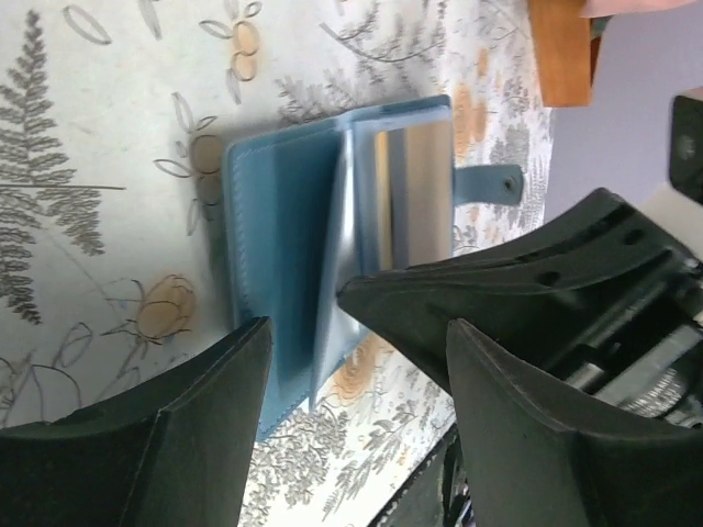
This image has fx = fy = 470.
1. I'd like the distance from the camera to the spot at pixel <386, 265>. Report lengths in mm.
That's 213 mm.
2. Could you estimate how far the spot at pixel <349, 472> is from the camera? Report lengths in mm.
236 mm or so.
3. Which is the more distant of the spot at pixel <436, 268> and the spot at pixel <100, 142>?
My answer is the spot at pixel <436, 268>.
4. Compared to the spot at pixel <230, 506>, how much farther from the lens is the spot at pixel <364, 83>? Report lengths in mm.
Something like 90 mm.
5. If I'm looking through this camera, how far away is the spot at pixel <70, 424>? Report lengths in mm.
I'd say 70 mm.
